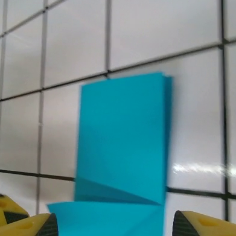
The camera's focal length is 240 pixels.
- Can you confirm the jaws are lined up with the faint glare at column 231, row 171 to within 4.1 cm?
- no
